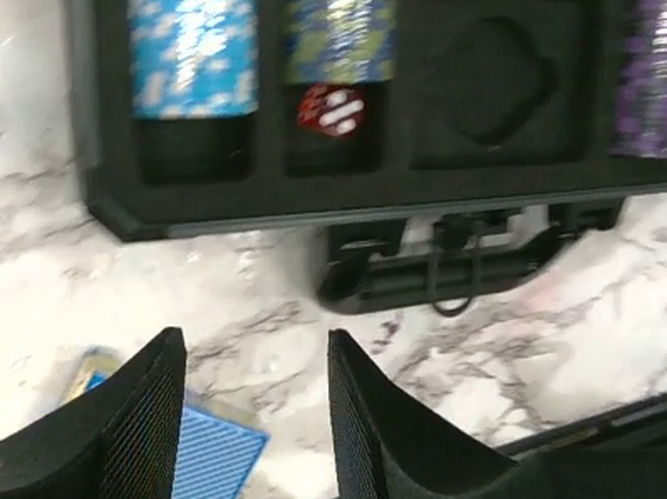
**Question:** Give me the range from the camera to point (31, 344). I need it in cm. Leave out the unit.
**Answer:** 26.2

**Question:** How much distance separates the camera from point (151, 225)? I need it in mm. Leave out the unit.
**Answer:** 220

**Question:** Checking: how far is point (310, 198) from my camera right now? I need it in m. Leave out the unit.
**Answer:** 0.243

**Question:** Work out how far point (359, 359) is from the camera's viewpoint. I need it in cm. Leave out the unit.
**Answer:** 12.2

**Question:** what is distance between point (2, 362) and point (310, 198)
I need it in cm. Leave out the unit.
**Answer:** 14.3

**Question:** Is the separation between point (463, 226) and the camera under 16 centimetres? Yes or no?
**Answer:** no

